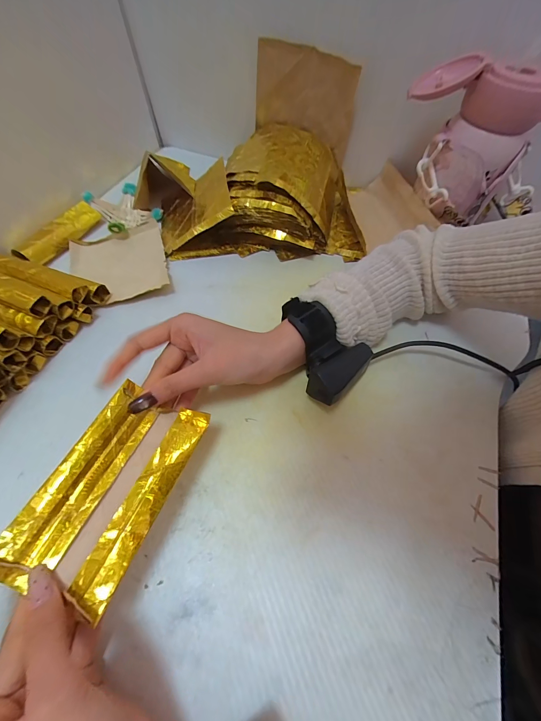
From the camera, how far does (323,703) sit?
189mm

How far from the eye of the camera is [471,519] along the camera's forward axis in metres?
0.247

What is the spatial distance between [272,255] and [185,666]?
396 millimetres

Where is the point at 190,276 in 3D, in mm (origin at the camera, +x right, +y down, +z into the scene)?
(-98, -103, 370)

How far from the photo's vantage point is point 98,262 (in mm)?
377

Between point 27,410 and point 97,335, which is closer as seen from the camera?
point 27,410

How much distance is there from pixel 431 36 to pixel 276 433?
0.351 meters

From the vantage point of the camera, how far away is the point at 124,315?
0.328 meters

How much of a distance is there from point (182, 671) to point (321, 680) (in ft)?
0.292

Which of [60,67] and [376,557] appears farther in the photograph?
[60,67]

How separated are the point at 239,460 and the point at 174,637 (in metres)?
0.121

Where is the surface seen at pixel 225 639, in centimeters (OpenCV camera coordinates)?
(-3.0, 18.5, 20.1)

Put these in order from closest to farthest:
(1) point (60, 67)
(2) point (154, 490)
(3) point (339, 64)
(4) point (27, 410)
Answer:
(2) point (154, 490)
(4) point (27, 410)
(3) point (339, 64)
(1) point (60, 67)

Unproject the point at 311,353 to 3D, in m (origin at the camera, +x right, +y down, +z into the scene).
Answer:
(0.038, -0.006, 0.280)

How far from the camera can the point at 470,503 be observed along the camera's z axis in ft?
0.830

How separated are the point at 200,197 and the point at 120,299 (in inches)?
7.15

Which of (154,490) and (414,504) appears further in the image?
(414,504)

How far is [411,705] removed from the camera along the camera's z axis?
0.190 m

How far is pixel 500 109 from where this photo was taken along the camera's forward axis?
0.295m

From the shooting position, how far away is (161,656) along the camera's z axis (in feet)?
0.642

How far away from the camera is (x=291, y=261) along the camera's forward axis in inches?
15.52

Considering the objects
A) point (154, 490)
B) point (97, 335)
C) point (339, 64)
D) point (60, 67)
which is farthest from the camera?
point (60, 67)

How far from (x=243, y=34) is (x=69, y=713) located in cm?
55.3
